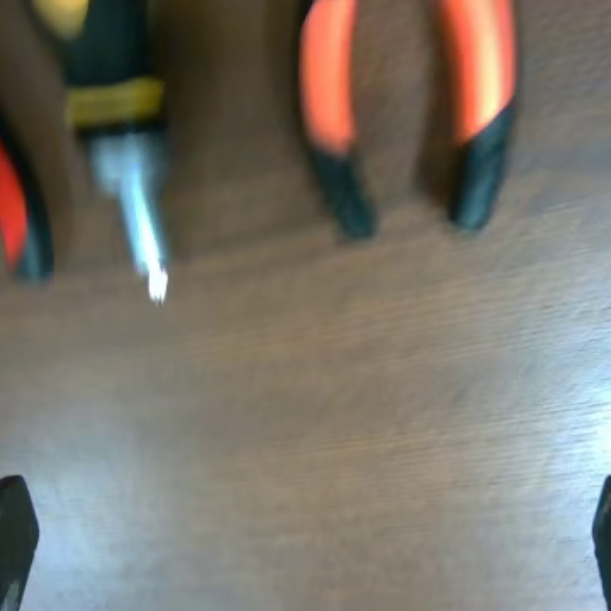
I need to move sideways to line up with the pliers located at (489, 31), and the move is 39 mm right.
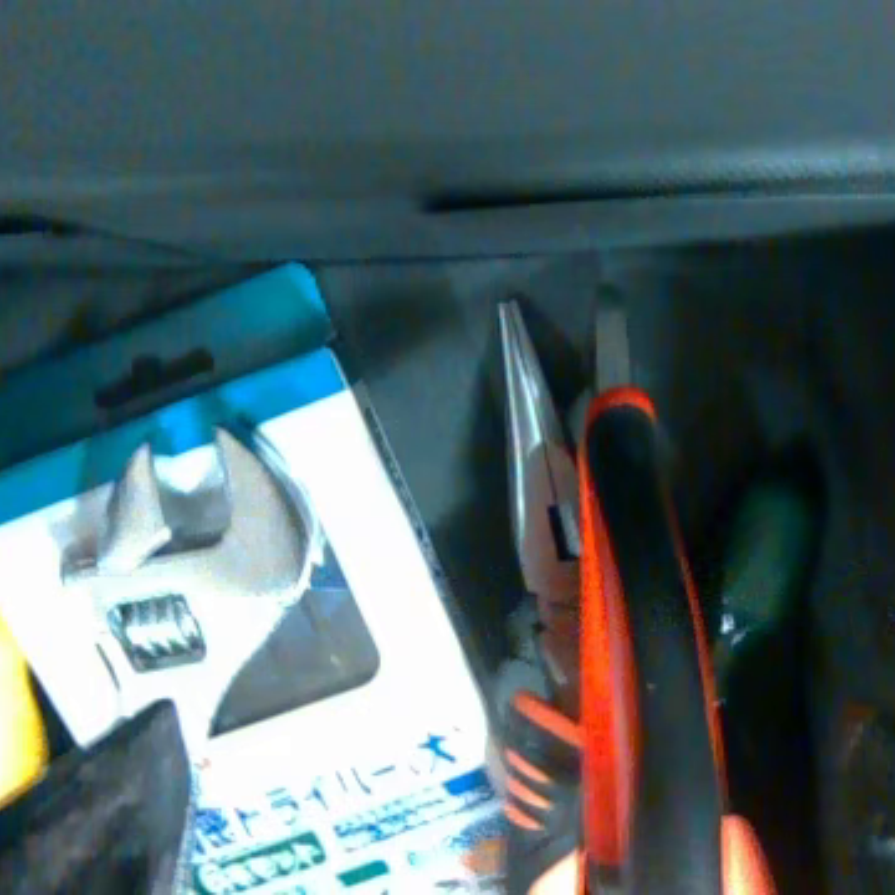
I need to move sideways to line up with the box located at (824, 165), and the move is 30 mm right.
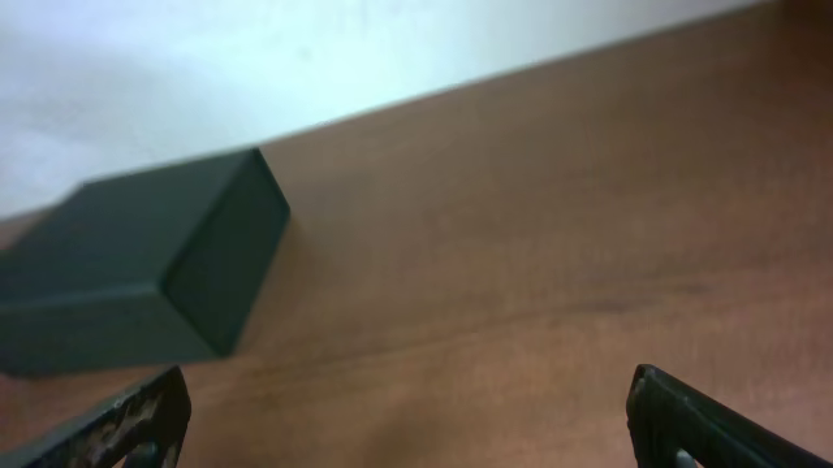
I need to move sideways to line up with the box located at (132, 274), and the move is 188 mm left.
